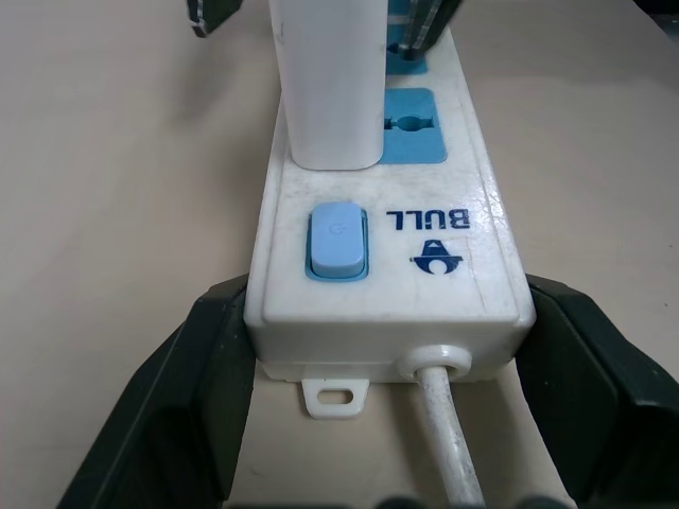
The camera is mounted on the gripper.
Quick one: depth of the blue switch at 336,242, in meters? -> about 0.086 m
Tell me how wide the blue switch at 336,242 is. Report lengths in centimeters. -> about 1.3 cm
